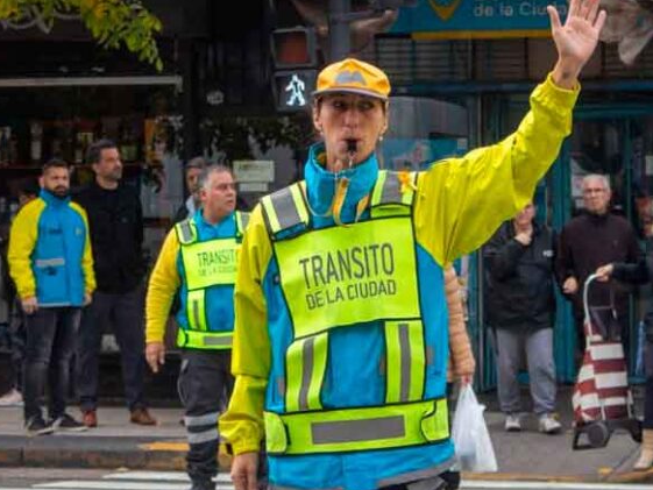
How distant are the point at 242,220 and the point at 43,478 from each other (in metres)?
3.39

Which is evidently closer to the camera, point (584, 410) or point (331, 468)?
point (331, 468)

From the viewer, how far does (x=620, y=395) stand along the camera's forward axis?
1448cm

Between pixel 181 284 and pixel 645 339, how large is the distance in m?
3.37

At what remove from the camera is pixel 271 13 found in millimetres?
18212

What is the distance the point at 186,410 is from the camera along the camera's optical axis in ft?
40.2

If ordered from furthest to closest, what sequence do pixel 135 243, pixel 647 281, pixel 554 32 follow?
pixel 135 243 > pixel 647 281 > pixel 554 32

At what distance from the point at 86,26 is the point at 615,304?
4515mm

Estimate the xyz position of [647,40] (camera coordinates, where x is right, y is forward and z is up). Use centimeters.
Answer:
(249, 1657, 159)

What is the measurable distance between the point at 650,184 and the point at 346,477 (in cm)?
1266

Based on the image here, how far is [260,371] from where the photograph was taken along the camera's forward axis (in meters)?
6.21

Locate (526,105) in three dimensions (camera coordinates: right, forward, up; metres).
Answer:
(1.72, 18.34, 1.20)

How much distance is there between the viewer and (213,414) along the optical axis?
12185 millimetres

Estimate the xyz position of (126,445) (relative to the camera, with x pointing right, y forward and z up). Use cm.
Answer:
(-145, 1562, -146)

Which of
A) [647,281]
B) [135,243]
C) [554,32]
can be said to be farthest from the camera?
[135,243]

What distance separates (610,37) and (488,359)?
10.5 feet

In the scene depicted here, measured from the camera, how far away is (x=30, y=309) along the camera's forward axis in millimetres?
15941

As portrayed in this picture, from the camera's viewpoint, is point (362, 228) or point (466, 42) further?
point (466, 42)

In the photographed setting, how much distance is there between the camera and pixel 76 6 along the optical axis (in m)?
16.0

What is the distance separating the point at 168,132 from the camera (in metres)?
18.6

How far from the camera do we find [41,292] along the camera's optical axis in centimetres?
1609

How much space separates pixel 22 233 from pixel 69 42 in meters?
3.06

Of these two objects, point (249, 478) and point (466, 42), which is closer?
point (249, 478)
